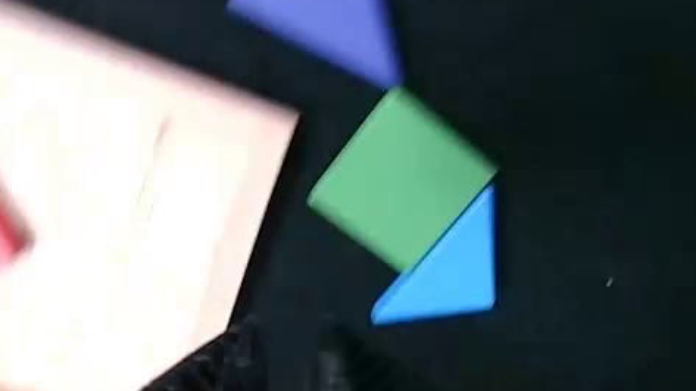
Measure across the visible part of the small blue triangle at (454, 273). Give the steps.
Real size ≈ 2.6 cm
Endpoints: (429, 249), (491, 308)
Size in pixels = √((491 - 429)² + (308 - 249)²) = 86 px
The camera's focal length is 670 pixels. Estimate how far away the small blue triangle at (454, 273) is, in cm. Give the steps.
Depth = focal length · real size / size in pixels = 670 · 2.6 / 86 = 20.3 cm
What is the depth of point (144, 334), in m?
0.207
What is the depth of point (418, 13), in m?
0.174
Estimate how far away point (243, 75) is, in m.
0.181
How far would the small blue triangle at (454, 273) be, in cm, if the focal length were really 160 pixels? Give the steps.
Depth = focal length · real size / size in pixels = 160 · 2.6 / 86 = 4.8 cm
